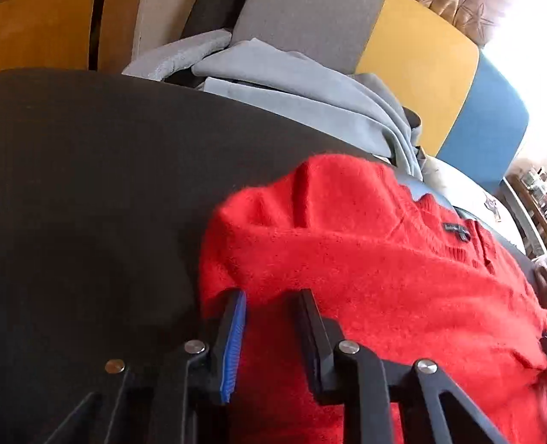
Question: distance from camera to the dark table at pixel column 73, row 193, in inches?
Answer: 5.2 inches.

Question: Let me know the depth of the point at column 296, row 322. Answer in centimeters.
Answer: 10.5 centimeters.

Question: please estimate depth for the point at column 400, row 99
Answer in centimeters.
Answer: 66.4 centimeters.

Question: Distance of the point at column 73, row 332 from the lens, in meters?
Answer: 0.087 meters.

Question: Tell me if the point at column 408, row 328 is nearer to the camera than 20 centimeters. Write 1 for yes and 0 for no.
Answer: 1

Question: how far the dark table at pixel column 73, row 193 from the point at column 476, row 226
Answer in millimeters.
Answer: 400 millimeters.

